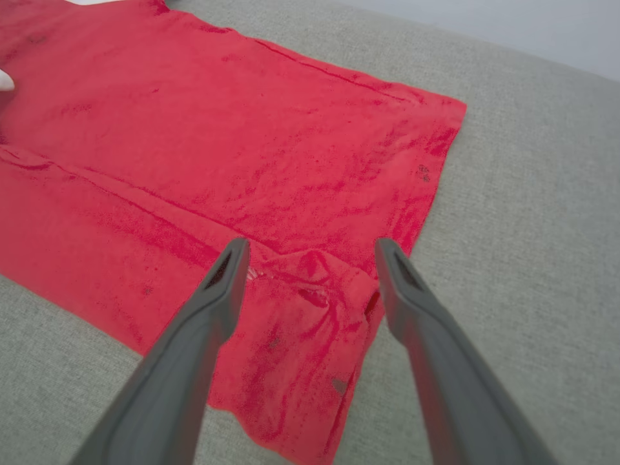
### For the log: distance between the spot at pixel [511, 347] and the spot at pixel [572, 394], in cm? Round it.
4 cm

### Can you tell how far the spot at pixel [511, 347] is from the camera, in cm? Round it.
I'd estimate 17 cm.

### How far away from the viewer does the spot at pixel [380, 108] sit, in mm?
236 mm, roughly.

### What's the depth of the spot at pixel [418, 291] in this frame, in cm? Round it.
Around 8 cm.

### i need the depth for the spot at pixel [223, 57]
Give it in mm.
Somewhere near 257 mm.

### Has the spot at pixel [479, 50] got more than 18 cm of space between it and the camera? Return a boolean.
True

